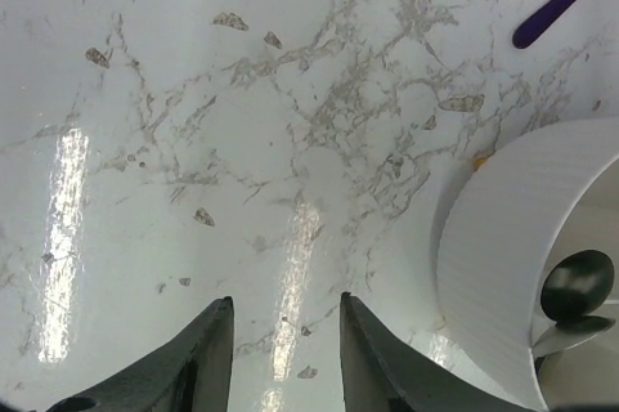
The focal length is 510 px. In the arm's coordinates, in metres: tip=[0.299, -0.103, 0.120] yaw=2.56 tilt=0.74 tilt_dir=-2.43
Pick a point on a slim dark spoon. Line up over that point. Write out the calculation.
Slim dark spoon: pixel (530, 31)
Spot straight below the gripper: (234, 246)
Gap right in the image ≈ 0.159 m
Gap up in the image ≈ 0.109 m
Image right, in the arm's axes = (cos(yaw), sin(yaw)) = (cos(2.56), sin(2.56)) = (-0.836, 0.549)
Image up, in the arm's axes = (-sin(yaw), cos(yaw)) = (-0.549, -0.836)
Move = gap right * image right + gap up * image up = 0.159 * (-0.836, 0.549) + 0.109 * (-0.549, -0.836) = (-0.193, -0.004) m
Goal = tip + move = (0.299, -0.103) + (-0.193, -0.004) = (0.106, -0.107) m
Distance to move = sqrt((-0.193)^2 + (-0.004)^2) = 0.193 m
Lined up already (within 0.02 m)? 0.193 >= 0.02, so no
